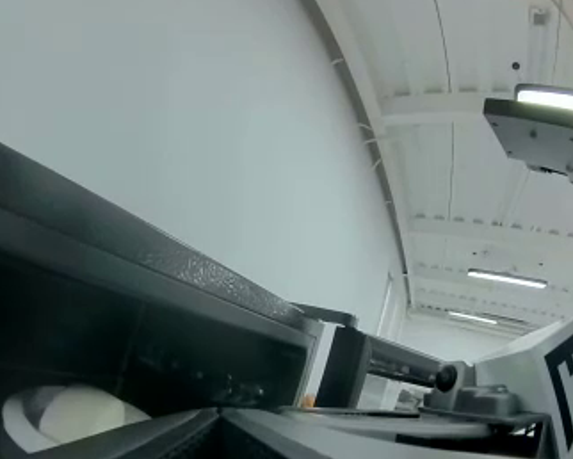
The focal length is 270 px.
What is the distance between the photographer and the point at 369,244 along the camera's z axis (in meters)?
2.314

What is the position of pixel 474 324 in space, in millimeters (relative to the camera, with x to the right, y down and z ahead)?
(2994, 1340, 3778)

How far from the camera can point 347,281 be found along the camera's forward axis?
6.079 feet

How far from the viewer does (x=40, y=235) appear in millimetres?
67

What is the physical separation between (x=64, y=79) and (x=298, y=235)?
101.4 cm

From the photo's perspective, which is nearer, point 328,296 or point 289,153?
point 289,153

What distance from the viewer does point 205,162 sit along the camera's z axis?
2.459 feet

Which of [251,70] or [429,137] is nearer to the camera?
[251,70]

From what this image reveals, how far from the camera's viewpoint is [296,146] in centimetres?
122.2

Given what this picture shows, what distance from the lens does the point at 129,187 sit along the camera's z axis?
1.758 ft

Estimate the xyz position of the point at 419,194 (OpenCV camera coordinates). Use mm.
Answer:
(1497, -415, 3046)

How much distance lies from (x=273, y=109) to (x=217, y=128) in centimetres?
36.1

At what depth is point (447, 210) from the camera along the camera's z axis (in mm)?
3127

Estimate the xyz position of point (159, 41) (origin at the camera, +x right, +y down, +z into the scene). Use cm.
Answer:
(-30.6, -51.6, 60.9)

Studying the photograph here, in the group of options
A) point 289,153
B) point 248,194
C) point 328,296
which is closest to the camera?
point 248,194

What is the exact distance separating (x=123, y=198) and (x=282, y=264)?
70.5cm

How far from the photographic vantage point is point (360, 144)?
211.0cm

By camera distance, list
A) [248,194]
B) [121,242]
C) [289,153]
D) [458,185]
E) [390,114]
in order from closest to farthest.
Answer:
1. [121,242]
2. [248,194]
3. [289,153]
4. [390,114]
5. [458,185]

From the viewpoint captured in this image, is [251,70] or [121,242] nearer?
[121,242]

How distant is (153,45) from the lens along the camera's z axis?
0.596m

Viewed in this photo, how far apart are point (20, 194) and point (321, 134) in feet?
5.006

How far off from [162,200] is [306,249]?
0.816 metres

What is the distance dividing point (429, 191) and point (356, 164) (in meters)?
1.411
